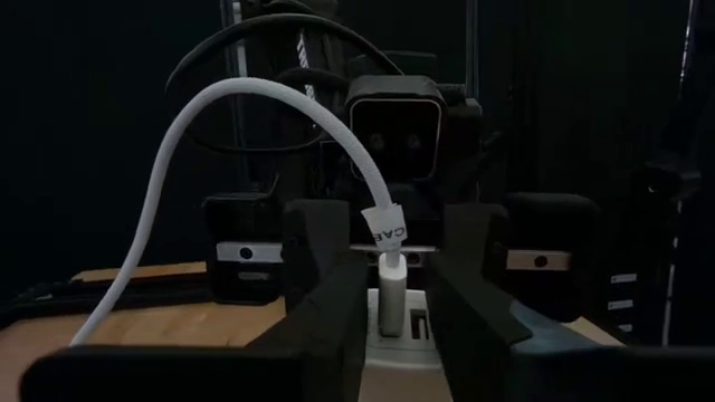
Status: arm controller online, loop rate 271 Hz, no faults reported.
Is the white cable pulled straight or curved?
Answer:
Curved
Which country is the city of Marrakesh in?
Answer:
Morocco
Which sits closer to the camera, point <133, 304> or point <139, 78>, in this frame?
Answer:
point <133, 304>
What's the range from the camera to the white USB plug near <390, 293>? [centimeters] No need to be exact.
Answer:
roughly 10 cm
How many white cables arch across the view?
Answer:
One
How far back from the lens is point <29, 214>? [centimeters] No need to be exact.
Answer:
roughly 98 cm
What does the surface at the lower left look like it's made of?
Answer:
Light brown wood
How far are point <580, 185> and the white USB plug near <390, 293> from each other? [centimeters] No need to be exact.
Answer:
roughly 62 cm
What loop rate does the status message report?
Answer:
271 Hz
